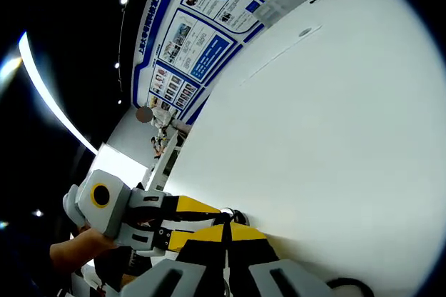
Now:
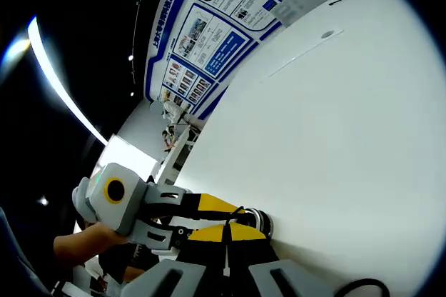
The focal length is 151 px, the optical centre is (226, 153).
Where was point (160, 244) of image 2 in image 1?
[144, 245]
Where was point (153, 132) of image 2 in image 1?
[142, 139]
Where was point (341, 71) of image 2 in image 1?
[317, 67]
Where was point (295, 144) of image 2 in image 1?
[270, 143]
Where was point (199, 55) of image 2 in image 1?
[184, 60]
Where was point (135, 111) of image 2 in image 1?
[124, 119]
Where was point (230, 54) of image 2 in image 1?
[215, 58]
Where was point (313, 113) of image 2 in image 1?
[288, 112]
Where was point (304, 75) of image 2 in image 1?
[281, 74]
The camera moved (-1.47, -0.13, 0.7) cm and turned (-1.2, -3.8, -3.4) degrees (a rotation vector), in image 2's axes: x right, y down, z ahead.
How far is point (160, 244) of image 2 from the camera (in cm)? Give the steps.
Match in image 1: (144, 245)
Lens distortion: too large to triangulate
Depth by eye ≈ 12.2 cm
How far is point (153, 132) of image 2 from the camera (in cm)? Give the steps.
Match in image 1: (142, 139)
Lens distortion: too large to triangulate
Depth by eye ≈ 382.4 cm
